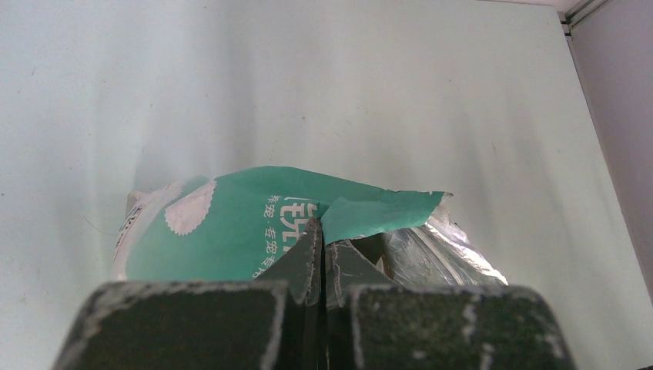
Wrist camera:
### distance from camera to the spot at pixel <332, 76>?
The camera is 21.5 inches from the spot at pixel <332, 76>.

### Is the spot at pixel <202, 139> further away from the camera than the spot at pixel <463, 250>?
yes

### Compute the depth of the spot at pixel <75, 210> in camera coordinates.
It's about 16.3 inches away.

